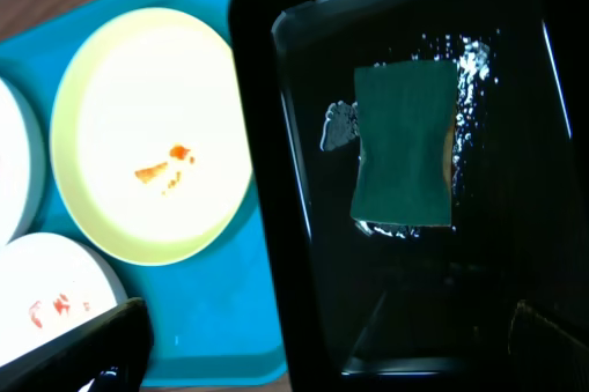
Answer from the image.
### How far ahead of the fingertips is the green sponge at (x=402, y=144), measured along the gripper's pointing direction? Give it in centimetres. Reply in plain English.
The forward offset of the green sponge at (x=402, y=144) from the gripper's fingertips along the gripper's pointing direction is 12.7 centimetres.

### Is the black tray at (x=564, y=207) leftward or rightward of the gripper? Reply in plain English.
Measured against the claw, the black tray at (x=564, y=207) lies right.

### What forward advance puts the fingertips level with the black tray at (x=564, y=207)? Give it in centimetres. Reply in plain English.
Counting only the direction the gripper points, the black tray at (x=564, y=207) is ahead of the jaw tips by 11.3 centimetres.

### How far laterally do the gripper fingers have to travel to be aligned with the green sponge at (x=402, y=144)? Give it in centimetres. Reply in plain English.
The side-to-side move that centers the gripper on the green sponge at (x=402, y=144) is 4.0 centimetres to the right.

